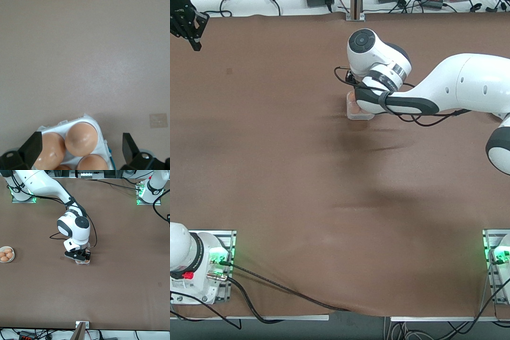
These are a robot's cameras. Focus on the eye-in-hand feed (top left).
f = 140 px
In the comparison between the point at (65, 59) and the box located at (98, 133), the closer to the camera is the box located at (98, 133).
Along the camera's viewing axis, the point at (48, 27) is 24.9 centimeters out.
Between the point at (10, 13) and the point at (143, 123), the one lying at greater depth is the point at (10, 13).
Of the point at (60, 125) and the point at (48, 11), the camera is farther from the point at (48, 11).
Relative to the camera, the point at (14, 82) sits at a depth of 23.8 centimeters.
